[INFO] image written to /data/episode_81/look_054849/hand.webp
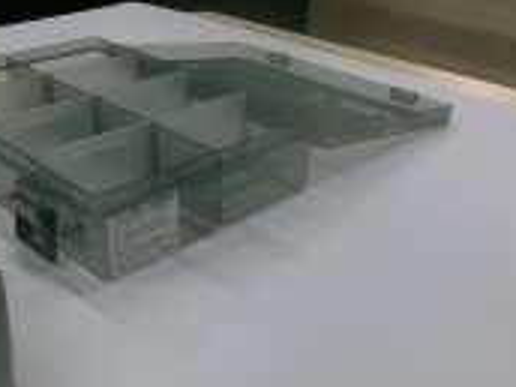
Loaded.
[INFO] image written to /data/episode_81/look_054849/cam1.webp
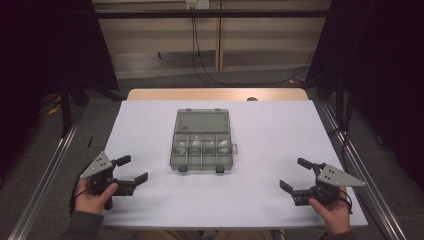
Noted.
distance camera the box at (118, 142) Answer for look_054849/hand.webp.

11.8 in

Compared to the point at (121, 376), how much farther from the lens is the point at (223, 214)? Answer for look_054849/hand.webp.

3.3 in

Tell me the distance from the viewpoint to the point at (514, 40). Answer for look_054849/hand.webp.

55.9 in

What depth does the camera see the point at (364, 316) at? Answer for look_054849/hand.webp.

9.7 in

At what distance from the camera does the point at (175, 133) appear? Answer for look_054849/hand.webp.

11.7 in

